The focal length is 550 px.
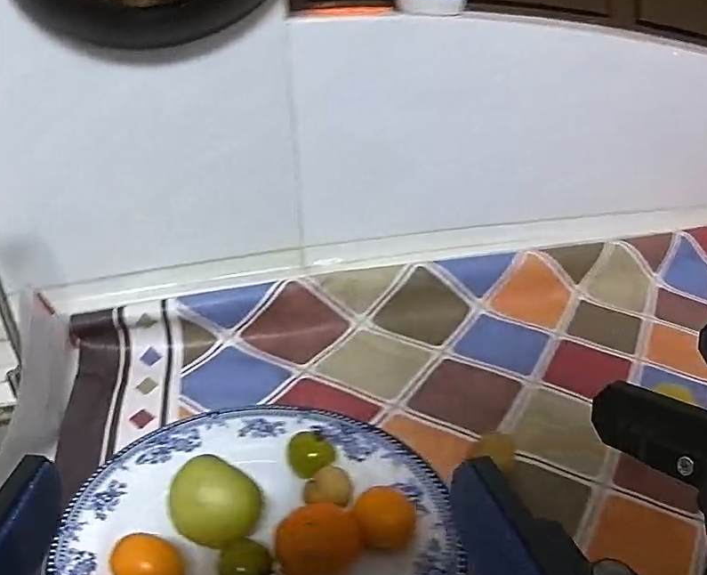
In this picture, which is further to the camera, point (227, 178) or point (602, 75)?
point (602, 75)

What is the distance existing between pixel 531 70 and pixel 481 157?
0.092 metres

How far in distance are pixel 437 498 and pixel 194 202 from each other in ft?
0.920

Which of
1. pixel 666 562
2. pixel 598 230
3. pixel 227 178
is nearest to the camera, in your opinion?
pixel 666 562

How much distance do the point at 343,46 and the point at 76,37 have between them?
0.196 m

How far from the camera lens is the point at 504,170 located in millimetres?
476

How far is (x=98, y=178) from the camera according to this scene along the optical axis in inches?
14.85

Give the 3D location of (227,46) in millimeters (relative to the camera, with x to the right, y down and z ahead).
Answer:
(-86, -176, 363)

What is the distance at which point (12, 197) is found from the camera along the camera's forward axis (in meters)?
0.361

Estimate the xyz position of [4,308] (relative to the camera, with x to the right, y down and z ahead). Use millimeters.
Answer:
(-227, 12, 305)

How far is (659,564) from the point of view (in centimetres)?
24.4

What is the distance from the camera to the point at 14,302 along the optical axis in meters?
0.393

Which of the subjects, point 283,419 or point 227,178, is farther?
point 227,178

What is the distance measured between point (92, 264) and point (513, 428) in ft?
1.126

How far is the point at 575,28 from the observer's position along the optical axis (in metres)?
0.435

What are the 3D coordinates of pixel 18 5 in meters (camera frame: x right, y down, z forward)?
(-0.226, -0.206, 0.296)

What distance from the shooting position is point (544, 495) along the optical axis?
29.6 cm

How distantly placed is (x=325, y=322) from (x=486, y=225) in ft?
0.585

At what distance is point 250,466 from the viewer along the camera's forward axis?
1.017 ft

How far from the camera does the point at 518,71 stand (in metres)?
0.436

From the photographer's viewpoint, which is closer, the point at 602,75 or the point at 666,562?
the point at 666,562

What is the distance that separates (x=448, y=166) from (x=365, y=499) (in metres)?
0.297

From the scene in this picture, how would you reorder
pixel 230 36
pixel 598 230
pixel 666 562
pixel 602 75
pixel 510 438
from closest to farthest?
pixel 666 562
pixel 510 438
pixel 230 36
pixel 602 75
pixel 598 230
